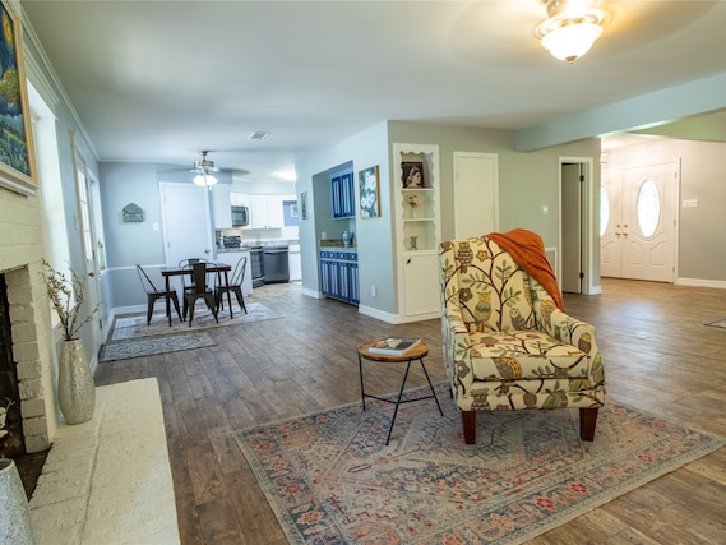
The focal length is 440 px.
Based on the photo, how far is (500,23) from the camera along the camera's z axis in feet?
8.77

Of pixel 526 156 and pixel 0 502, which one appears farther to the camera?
pixel 526 156

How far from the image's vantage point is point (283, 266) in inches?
386

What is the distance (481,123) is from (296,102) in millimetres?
2499

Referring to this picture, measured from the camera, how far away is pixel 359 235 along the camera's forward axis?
19.1 ft

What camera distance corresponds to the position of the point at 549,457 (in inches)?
84.6

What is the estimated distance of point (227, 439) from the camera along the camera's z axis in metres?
2.42

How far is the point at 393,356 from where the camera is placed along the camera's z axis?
232cm

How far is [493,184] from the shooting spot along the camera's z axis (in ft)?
19.2

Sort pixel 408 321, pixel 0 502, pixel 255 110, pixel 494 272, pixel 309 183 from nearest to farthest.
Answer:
pixel 0 502
pixel 494 272
pixel 255 110
pixel 408 321
pixel 309 183

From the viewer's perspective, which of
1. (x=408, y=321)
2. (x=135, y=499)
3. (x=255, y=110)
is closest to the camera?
(x=135, y=499)

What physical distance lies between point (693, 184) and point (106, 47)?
26.9ft

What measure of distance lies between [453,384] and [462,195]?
369 cm

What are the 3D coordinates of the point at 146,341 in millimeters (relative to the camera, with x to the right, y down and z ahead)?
(-2409, 765, 4742)

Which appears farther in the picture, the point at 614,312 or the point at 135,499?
the point at 614,312

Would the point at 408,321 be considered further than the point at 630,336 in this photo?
Yes

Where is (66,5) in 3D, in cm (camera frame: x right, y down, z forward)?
(-153, -137, 219)

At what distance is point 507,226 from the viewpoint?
19.9 feet

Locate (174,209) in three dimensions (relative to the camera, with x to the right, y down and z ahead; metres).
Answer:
(-3.11, -1.03, 7.05)

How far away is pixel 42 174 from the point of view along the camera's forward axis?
9.42 ft

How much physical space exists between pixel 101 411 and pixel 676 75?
5093 millimetres

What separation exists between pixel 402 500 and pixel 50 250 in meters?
2.80

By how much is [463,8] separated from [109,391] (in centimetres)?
298
